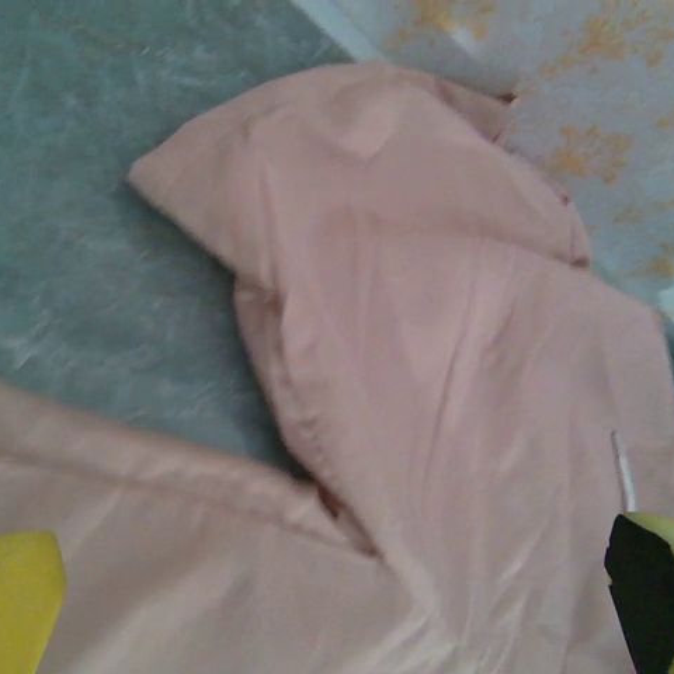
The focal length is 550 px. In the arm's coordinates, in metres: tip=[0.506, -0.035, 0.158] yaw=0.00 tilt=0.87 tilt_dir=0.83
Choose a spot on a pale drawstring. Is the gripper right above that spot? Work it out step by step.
Pale drawstring: at (624, 471)
Spot straight below the gripper: (108, 482)
Offset right in the image ≈ 0.335 m
Offset up in the image ≈ -0.017 m
Image right, in the arm's axes = (cos(yaw), sin(yaw)) = (cos(0.00), sin(0.00)) = (1.000, 0.000)
Image up, in the arm's axes = (-sin(yaw), cos(yaw)) = (0.000, 1.000)
Move = offset right × image right + offset up × image up = 0.335 × (1.000, 0.000) + (-0.017) × (0.000, 1.000) = (0.335, -0.017) m
New position = tip + move = (0.506, -0.035) + (0.335, -0.017) = (0.841, -0.052) m
Distance to move = √(0.335² + (-0.017)²) = 0.335 m
Lined up (within 0.02 m)? 0.335 ≥ 0.02, so no
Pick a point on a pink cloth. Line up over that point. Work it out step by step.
Pink cloth: at (444, 365)
Spot straight below the gripper: (108, 482)
Offset right in the image ≈ 0.174 m
Offset up in the image ≈ 0.049 m
Image right, in the arm's axes = (cos(yaw), sin(yaw)) = (cos(0.00), sin(0.00)) = (1.000, 0.000)
Image up, in the arm's axes = (-sin(yaw), cos(yaw)) = (0.000, 1.000)
Move = offset right × image right + offset up × image up = 0.174 × (1.000, 0.000) + 0.049 × (0.000, 1.000) = (0.174, 0.049) m
New position = tip + move = (0.506, -0.035) + (0.174, 0.049) = (0.680, 0.014) m
Distance to move = √(0.174² + 0.049²) = 0.181 m
Lined up before moving (within 0.02 m)? 0.181 ≥ 0.02, so no
